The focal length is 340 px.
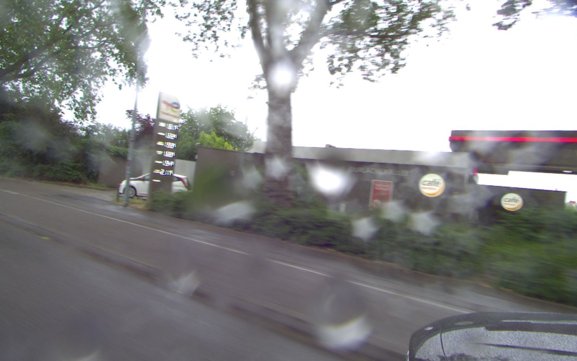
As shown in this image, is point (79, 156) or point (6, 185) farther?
point (79, 156)

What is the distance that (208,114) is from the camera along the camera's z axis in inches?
1610

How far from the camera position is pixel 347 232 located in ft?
27.0

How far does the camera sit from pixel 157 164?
512 inches

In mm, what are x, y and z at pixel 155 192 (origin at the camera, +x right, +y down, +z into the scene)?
(-4997, 435, 12752)

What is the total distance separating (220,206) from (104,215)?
330cm

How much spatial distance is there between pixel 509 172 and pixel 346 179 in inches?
653

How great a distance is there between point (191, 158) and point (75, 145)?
9.91 metres

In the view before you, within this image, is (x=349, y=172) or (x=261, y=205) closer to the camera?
(x=261, y=205)

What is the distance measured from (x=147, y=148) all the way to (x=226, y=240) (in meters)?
21.8

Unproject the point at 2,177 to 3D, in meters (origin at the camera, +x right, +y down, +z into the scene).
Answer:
(-15.69, -0.16, 18.44)

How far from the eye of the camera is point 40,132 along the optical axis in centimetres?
1863

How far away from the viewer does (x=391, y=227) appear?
314 inches

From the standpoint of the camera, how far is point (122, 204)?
43.1 feet

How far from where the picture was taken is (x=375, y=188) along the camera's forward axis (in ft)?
70.2

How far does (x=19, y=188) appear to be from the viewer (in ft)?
46.7

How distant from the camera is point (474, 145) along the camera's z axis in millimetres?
18464

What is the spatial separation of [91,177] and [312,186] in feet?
49.3

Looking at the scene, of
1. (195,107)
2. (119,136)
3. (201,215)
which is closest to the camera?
(201,215)

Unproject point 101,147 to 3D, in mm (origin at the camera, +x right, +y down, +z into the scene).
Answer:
(-11498, -1915, 20763)

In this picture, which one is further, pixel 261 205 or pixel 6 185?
pixel 6 185

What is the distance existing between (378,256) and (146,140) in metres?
22.9

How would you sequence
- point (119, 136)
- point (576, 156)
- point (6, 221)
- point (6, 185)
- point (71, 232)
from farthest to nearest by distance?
point (119, 136), point (576, 156), point (6, 185), point (6, 221), point (71, 232)
